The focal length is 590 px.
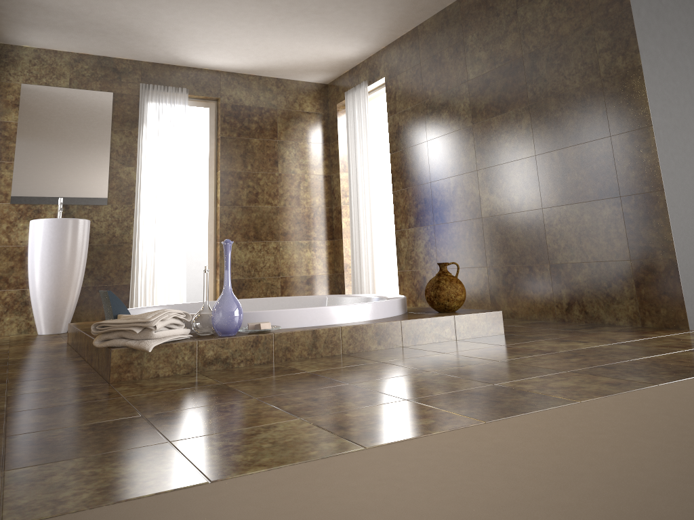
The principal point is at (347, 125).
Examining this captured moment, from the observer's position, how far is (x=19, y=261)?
4911mm

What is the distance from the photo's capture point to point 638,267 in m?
3.24

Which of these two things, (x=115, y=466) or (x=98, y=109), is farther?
(x=98, y=109)

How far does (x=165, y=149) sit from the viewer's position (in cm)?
572

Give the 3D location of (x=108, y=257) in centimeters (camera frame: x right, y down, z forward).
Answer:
(-213, 119, 525)

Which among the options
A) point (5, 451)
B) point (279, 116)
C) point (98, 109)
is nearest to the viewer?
point (5, 451)

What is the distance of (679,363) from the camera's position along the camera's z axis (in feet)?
6.74

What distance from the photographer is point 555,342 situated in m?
2.73

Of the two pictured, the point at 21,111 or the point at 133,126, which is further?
the point at 133,126

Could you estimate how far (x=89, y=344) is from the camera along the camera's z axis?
9.25 feet

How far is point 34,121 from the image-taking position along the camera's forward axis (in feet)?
17.1

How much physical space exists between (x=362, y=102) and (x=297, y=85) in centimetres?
98

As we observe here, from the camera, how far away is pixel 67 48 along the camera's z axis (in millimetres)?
5419

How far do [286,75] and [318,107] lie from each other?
543 mm

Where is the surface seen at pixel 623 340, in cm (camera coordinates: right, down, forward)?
(128, 99, 271)

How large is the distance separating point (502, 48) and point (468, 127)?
67 centimetres

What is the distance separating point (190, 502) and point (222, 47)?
4.87 metres

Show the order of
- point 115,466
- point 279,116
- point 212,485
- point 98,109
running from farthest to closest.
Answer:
1. point 279,116
2. point 98,109
3. point 115,466
4. point 212,485

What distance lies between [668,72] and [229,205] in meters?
4.09

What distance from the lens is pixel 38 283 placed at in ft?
15.2

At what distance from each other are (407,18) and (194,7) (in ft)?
5.93

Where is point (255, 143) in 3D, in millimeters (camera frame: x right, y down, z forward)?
(-971, 188, 6192)

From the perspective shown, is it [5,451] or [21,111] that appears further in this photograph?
[21,111]
